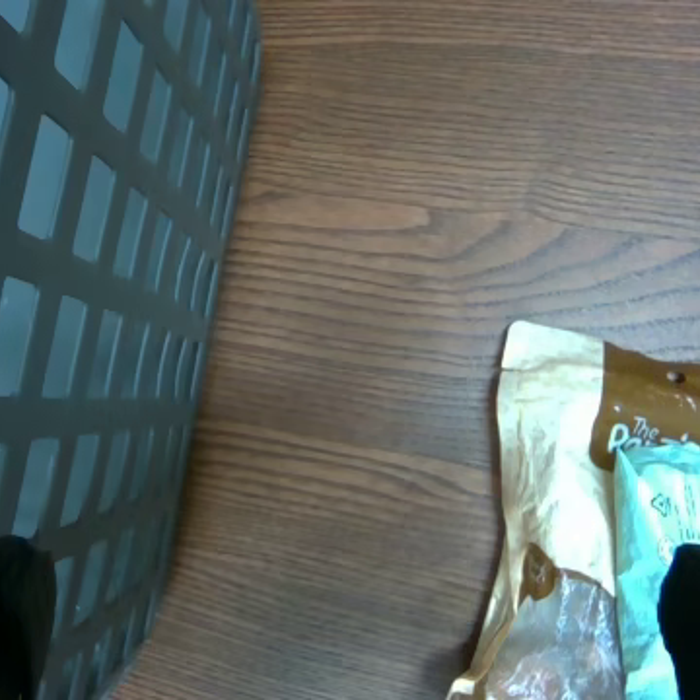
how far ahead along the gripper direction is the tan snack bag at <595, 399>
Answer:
Roughly 17 cm.
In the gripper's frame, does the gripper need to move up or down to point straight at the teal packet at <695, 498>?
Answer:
In the gripper's frame, pointing straight at the teal packet at <695, 498> requires the gripper to move down.
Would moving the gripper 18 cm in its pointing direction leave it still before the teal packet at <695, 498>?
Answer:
No.
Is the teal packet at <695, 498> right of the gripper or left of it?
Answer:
right
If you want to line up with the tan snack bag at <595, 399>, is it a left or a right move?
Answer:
Going by the photo, right.
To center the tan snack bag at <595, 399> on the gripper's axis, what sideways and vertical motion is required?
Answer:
The gripper should go 11 cm to the right and 7 cm down.
